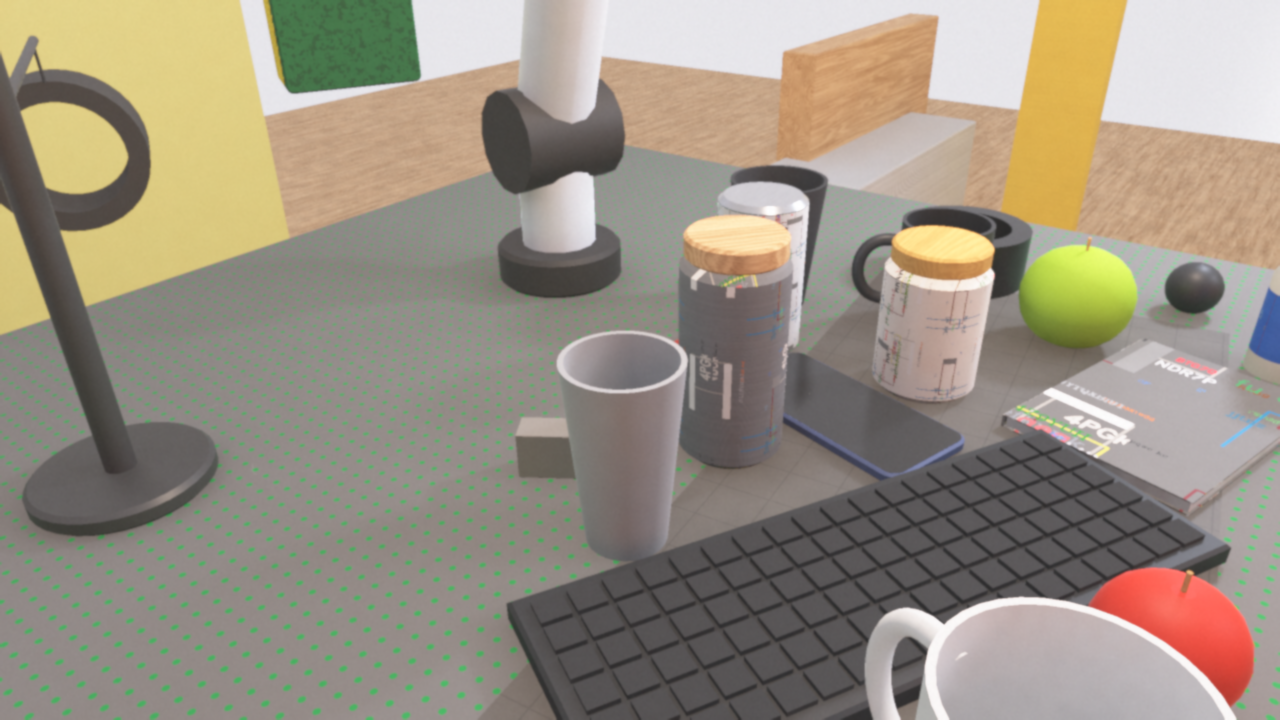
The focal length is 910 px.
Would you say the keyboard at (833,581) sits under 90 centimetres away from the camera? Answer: Yes
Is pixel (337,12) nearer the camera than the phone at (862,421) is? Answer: Yes
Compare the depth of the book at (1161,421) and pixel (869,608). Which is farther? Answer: book at (1161,421)
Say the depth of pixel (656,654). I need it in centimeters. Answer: 41.6
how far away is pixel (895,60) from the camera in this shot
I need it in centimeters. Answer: 257.4
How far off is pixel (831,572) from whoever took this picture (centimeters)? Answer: 46.2
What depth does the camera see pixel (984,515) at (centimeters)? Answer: 50.1
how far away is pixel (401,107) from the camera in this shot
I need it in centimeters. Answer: 500.8
